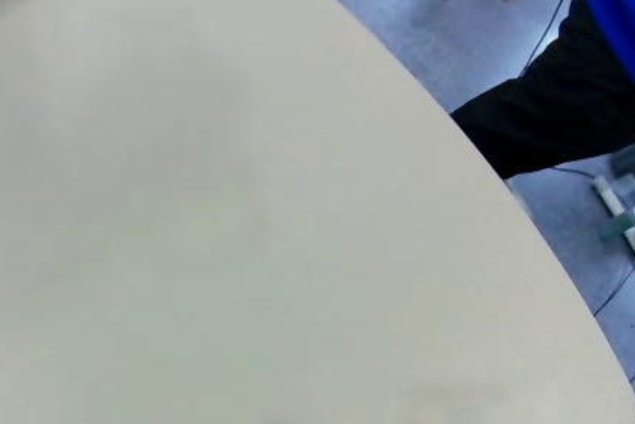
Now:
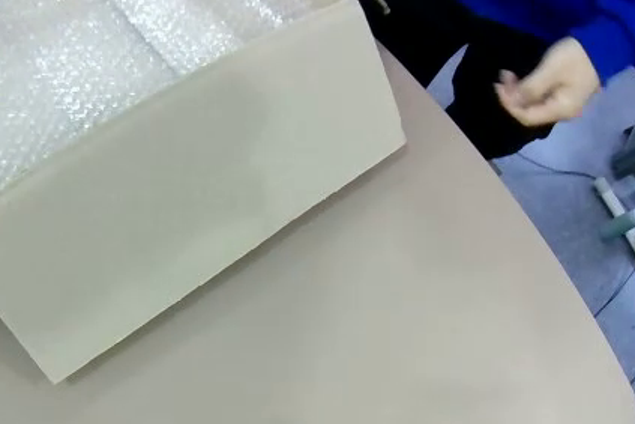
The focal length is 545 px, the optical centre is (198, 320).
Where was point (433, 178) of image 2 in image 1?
[431, 177]
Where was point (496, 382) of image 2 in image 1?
[494, 382]
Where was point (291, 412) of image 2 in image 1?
[290, 412]
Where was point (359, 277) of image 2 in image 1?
[358, 277]
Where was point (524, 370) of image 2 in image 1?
[523, 370]
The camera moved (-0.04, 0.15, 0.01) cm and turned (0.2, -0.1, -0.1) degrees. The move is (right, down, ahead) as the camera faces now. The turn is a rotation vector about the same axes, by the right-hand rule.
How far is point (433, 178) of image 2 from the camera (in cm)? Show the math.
Match in image 1: (431, 177)
Lens distortion: too large to triangulate
Estimated depth ≈ 42.8 cm
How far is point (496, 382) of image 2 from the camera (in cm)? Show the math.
Match in image 1: (494, 382)
Lens distortion: too large to triangulate
Estimated depth ≈ 39.9 cm
